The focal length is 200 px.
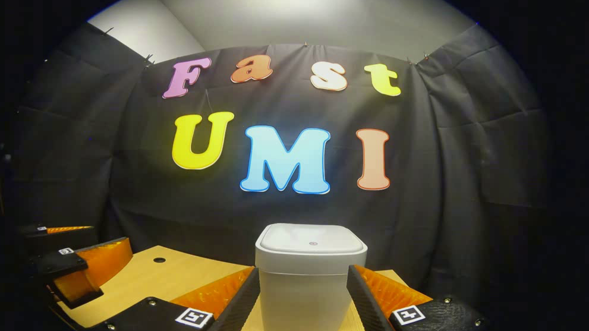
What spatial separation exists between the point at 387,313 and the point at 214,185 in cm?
77.0

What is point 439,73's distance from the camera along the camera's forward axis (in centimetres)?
71.8

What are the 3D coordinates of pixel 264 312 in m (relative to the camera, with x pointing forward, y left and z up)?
(0.236, 0.060, -0.289)

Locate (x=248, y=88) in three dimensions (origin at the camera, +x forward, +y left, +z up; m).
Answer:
(0.845, 0.225, 0.430)

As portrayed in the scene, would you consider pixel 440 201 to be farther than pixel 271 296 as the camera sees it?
Yes

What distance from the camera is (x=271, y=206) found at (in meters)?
0.723

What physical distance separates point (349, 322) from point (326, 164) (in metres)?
0.635

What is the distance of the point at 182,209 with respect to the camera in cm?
69.8

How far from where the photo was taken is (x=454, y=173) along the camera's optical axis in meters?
0.631

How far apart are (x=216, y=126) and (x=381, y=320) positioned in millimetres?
878

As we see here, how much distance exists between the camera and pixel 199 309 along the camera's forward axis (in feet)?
0.210

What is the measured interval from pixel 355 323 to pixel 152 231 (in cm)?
93.3

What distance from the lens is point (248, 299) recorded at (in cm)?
9.8

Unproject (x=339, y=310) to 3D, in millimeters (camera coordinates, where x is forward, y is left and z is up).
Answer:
(226, -74, -276)

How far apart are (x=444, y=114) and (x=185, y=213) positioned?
133.4 centimetres

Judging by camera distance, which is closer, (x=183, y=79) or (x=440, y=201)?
(x=440, y=201)

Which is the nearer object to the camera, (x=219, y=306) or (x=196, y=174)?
(x=219, y=306)

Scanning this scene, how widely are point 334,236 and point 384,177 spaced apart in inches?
20.80

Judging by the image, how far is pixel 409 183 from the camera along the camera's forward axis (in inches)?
28.84

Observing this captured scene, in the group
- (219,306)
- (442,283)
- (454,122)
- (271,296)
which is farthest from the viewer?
(454,122)

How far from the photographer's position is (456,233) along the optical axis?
0.541 m

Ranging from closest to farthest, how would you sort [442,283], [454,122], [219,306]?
[219,306]
[442,283]
[454,122]

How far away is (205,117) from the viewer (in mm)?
793
